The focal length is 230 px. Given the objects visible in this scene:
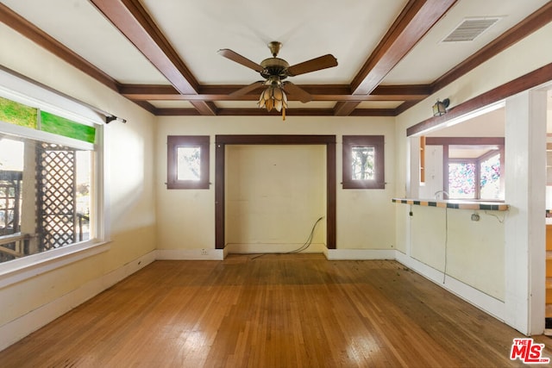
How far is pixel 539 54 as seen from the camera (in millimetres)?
1910

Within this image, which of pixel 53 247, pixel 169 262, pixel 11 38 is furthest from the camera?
pixel 169 262

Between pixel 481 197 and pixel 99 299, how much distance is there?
8.34 metres

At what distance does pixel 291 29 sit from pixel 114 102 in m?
2.61

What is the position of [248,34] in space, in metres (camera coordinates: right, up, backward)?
(-0.26, 1.40, -2.18)

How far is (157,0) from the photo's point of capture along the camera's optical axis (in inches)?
70.3

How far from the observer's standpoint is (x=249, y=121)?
14.0 feet

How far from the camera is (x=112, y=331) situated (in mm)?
2105

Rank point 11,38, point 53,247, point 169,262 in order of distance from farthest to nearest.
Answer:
point 169,262 → point 53,247 → point 11,38

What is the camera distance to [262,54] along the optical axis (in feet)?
8.26

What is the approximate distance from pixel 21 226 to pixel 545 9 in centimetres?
477

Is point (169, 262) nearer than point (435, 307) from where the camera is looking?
No

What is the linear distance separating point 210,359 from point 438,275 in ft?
9.84

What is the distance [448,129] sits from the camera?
4.83m

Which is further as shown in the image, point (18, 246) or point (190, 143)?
point (190, 143)

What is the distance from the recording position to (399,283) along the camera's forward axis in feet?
10.3

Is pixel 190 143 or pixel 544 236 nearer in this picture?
pixel 544 236

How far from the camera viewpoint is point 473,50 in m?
2.41

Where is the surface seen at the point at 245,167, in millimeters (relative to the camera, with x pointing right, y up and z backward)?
(-629, 337, -4770)

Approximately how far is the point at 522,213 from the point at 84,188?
15.0ft

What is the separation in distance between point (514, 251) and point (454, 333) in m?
0.94

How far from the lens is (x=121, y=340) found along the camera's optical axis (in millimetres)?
1975

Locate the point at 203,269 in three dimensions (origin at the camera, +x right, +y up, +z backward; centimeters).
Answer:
(-116, -137, -373)
